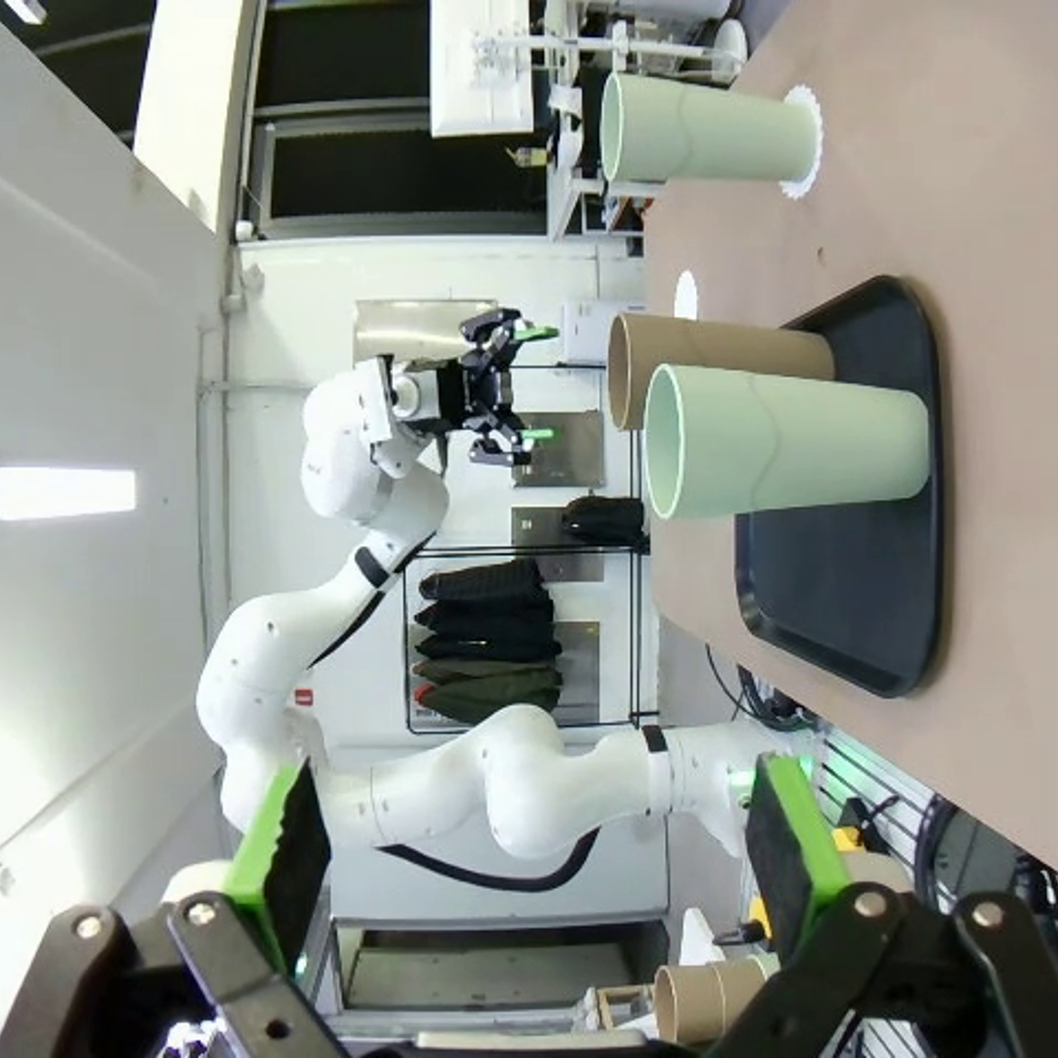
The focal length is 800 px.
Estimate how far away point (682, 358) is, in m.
0.521
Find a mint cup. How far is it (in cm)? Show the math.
Pixel: (739, 441)
Opposite edges: (786, 378), (786, 508)
Apparent size = 508 − 378 = 130 px
Actual size ≈ 7.1 cm
Distance from the camera = focal length × actual size ÷ apparent size = 800 × 7.1 ÷ 130 = 43.7 cm
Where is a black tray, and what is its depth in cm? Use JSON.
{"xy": [836, 583], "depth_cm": 55.2}
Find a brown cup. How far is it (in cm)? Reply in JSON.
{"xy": [646, 342], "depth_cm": 52.2}
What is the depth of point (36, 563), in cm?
249.6
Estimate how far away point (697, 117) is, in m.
0.512
